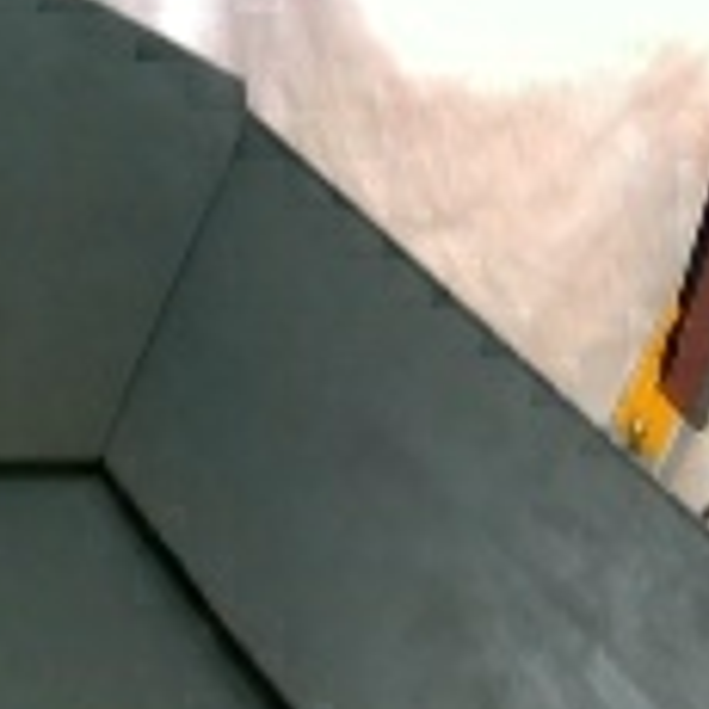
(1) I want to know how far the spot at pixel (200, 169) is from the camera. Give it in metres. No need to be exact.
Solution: It's about 0.62m away.
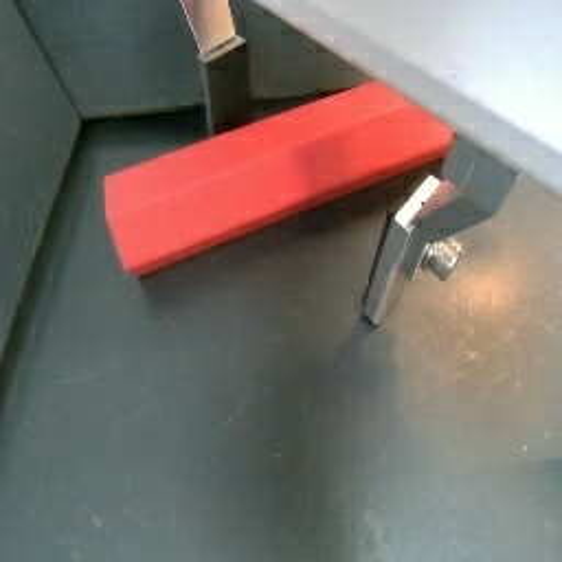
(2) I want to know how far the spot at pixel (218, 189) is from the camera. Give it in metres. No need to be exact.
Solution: It's about 0.13m away.
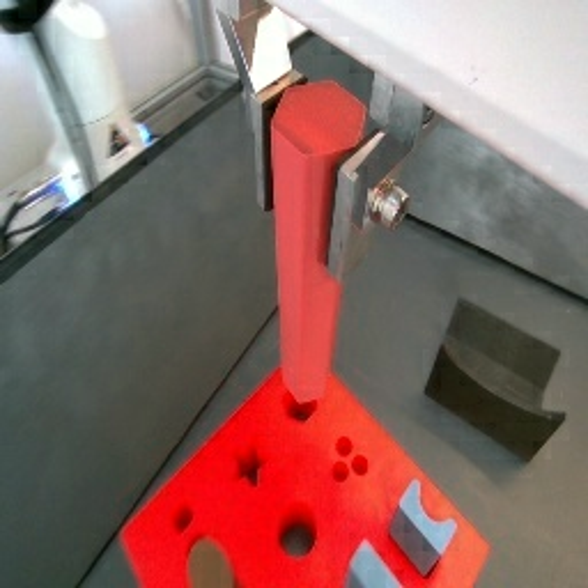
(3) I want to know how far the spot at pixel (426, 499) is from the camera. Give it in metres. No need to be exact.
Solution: It's about 0.33m away.
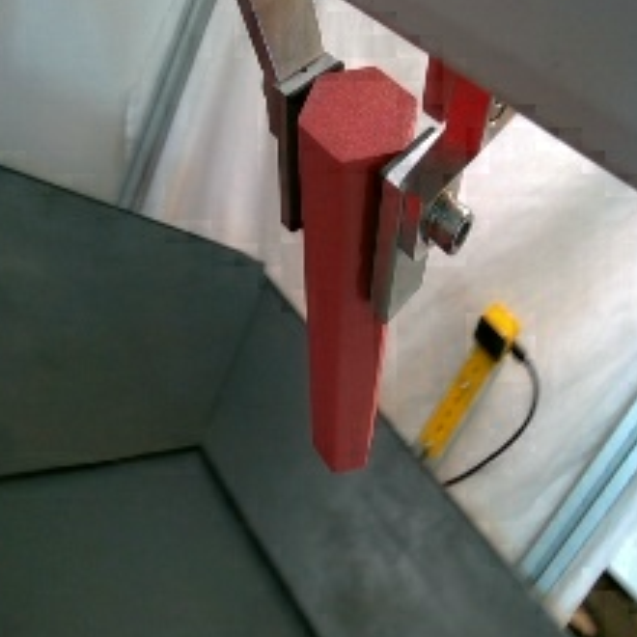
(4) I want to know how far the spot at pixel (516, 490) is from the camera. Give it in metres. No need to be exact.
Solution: It's about 0.60m away.
